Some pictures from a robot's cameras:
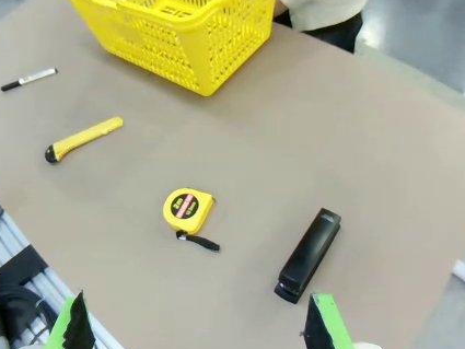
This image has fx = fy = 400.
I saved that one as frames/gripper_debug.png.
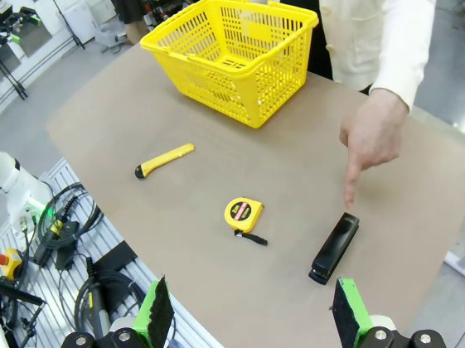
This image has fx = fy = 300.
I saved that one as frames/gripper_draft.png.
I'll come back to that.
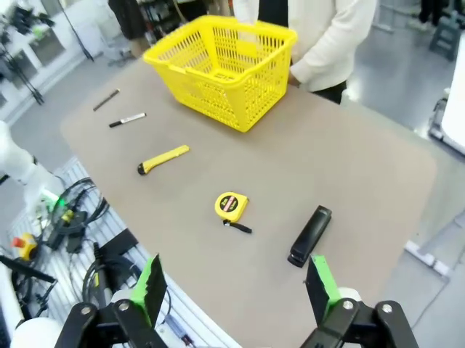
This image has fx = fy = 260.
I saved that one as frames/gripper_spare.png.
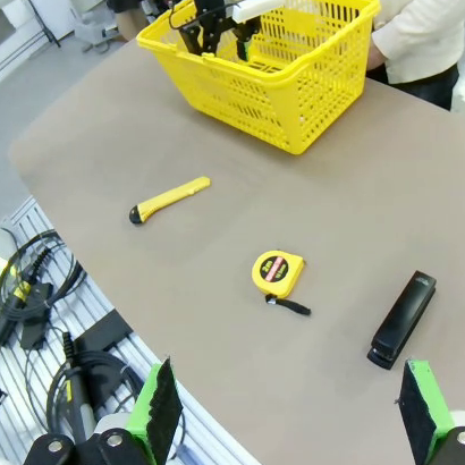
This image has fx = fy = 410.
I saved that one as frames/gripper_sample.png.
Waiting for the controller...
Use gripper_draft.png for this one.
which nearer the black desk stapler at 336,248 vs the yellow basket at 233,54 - The black desk stapler.
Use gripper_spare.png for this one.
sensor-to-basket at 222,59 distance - 79 centimetres.
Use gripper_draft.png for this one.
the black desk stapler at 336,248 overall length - 12 centimetres.
